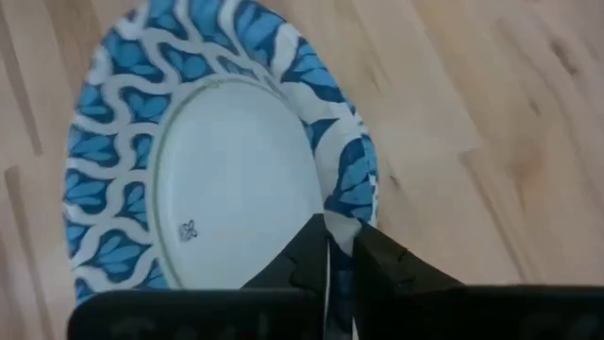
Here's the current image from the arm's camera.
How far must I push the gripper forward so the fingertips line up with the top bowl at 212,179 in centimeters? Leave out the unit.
5.8
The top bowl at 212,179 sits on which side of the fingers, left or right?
left
